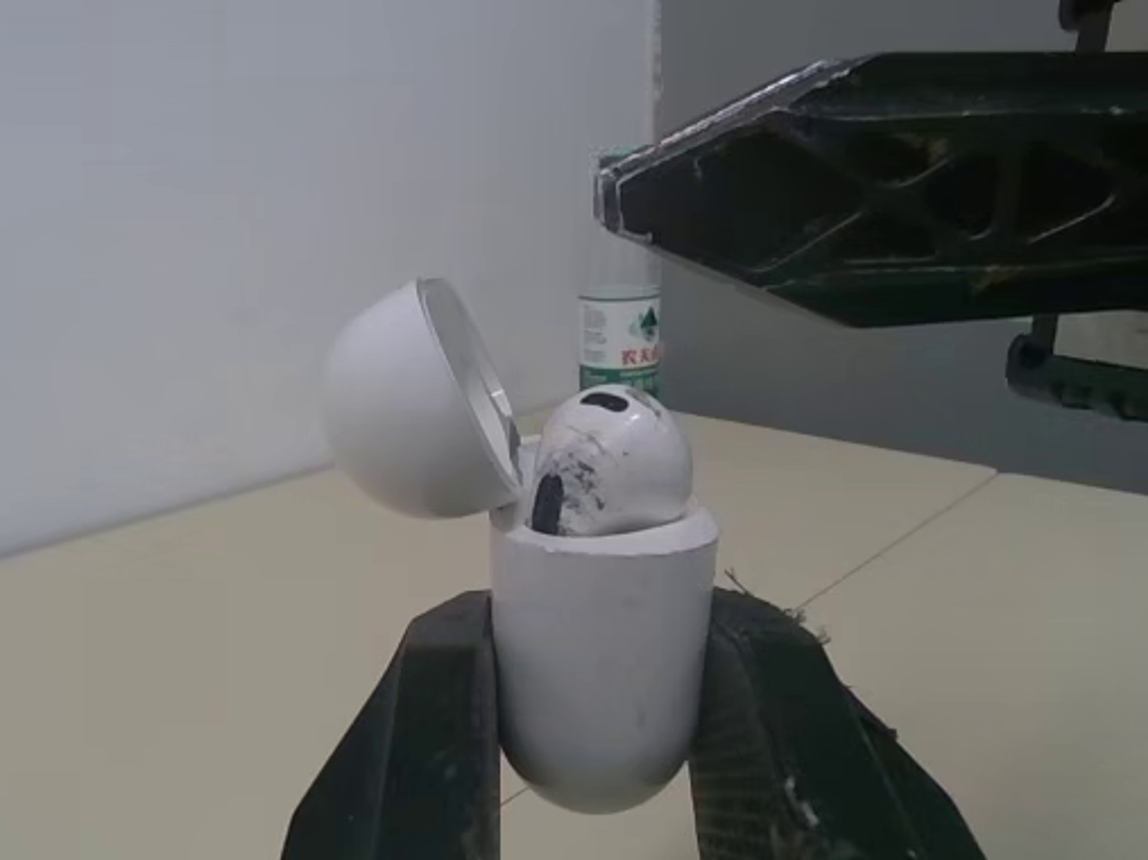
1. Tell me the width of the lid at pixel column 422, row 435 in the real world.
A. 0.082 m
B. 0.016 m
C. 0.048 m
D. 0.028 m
B
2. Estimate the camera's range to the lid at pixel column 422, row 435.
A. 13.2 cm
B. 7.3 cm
B
